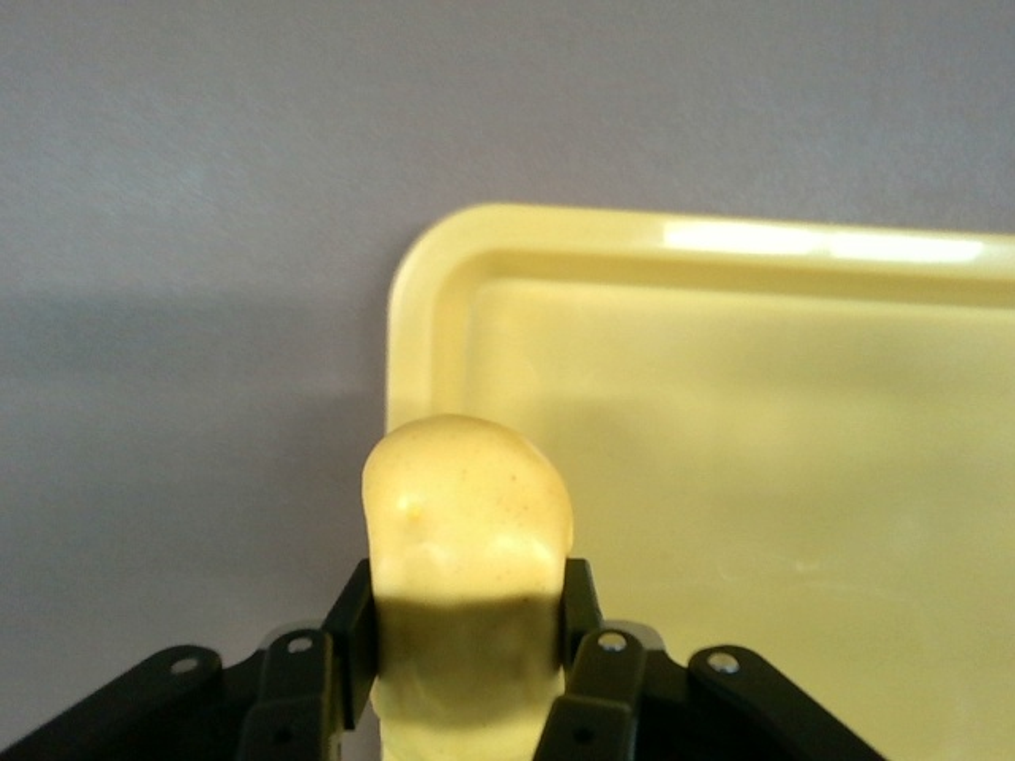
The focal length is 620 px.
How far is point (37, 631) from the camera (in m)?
0.26
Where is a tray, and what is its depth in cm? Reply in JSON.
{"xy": [769, 405], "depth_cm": 24.1}
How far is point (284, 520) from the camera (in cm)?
24.8
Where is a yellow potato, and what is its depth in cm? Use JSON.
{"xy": [467, 506], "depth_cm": 14.3}
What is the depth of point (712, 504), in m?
0.25
